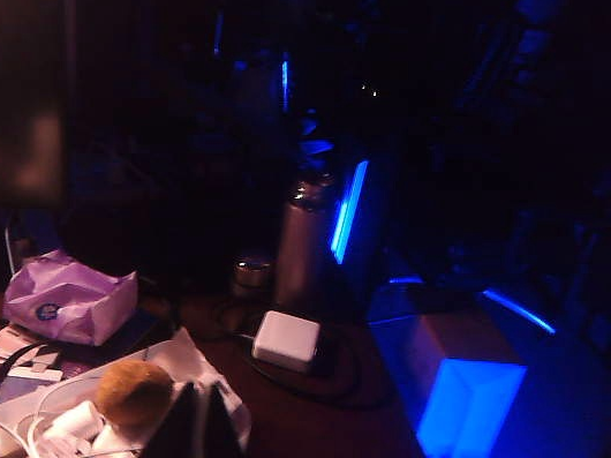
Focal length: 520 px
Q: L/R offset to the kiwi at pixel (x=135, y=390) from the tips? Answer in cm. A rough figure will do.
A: Roughly 10 cm left.
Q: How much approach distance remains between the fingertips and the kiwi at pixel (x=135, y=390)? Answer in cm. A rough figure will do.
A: That'd be 27 cm.
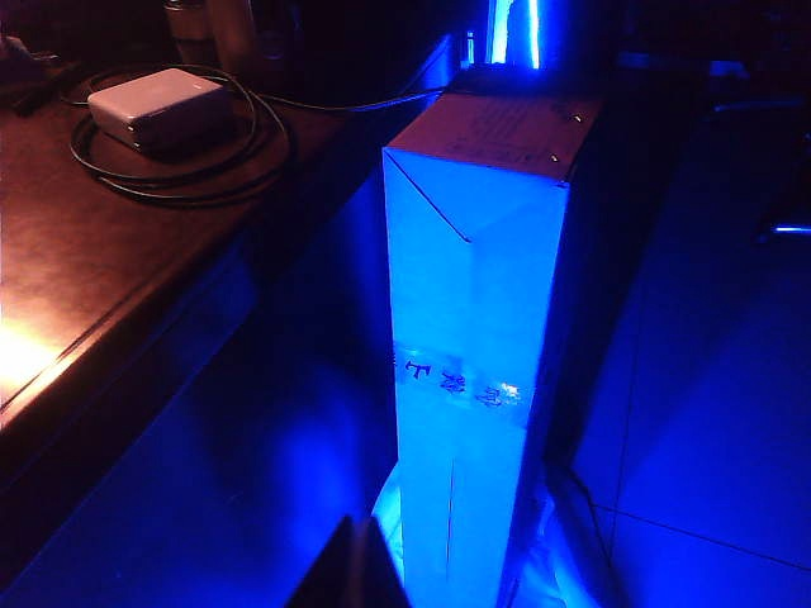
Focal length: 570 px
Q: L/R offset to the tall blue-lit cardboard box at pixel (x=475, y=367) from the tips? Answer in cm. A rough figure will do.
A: Roughly 5 cm right.
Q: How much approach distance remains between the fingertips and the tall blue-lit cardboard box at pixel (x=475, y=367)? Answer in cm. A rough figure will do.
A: That'd be 28 cm.
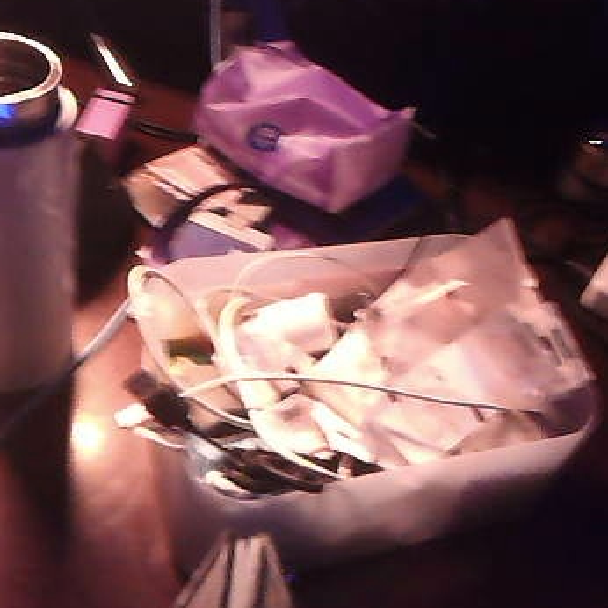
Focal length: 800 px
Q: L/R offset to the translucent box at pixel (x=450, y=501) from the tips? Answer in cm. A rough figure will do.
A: Roughly 7 cm right.
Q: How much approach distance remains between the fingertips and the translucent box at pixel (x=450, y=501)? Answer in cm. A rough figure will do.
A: That'd be 23 cm.
